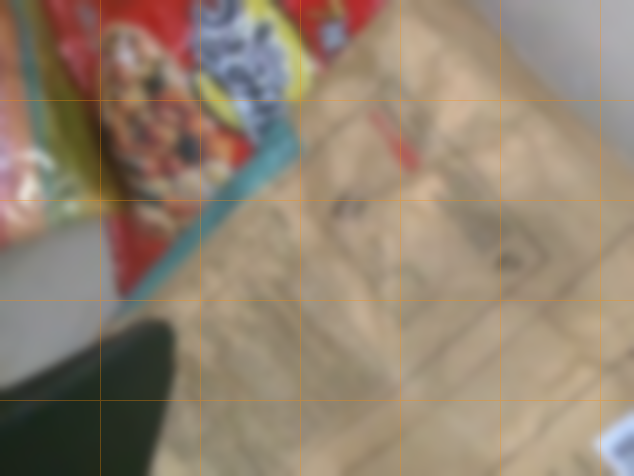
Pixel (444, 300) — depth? around 22.9cm
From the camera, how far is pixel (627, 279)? around 21.0cm
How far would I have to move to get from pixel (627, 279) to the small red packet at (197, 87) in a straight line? around 14.5cm
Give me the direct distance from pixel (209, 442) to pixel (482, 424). around 9.1cm
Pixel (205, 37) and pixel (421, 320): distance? around 11.0cm
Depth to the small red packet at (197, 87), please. around 25.4cm
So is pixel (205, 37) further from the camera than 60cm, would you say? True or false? false
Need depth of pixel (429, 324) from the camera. around 23.0cm
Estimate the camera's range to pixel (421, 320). around 23.0cm
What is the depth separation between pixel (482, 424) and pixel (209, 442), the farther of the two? around 3.7cm
